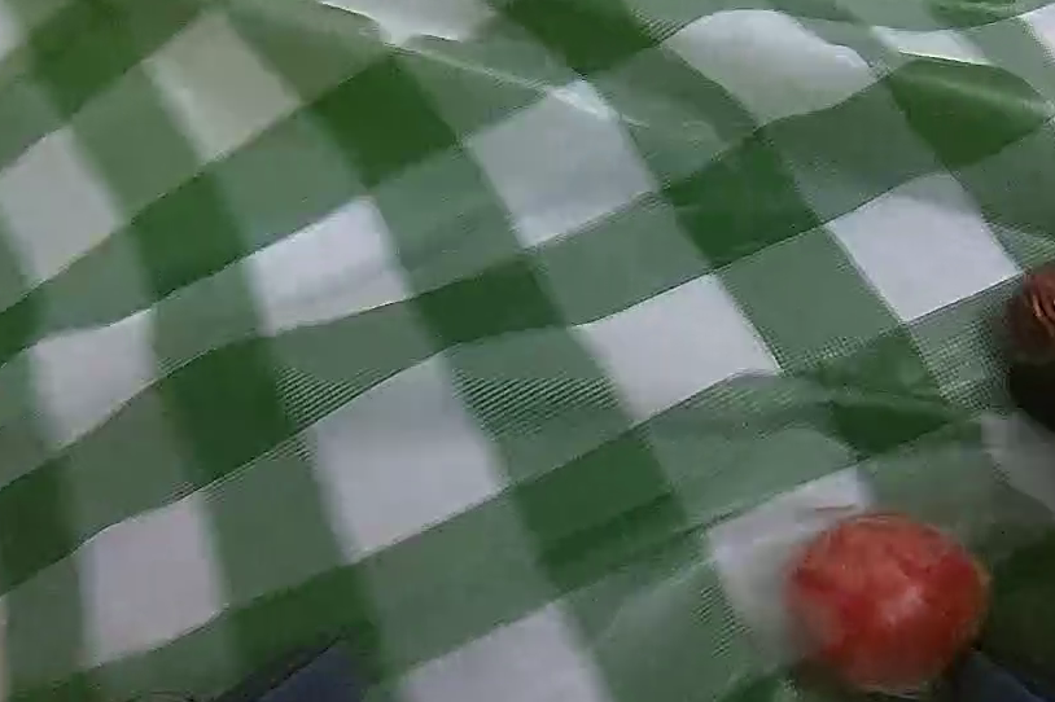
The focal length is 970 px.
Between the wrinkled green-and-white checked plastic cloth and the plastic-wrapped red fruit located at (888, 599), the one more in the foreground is the plastic-wrapped red fruit.
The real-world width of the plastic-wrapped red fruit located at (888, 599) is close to 3 centimeters.
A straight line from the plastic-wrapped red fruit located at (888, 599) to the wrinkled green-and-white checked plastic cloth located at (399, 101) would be 15 centimeters long.
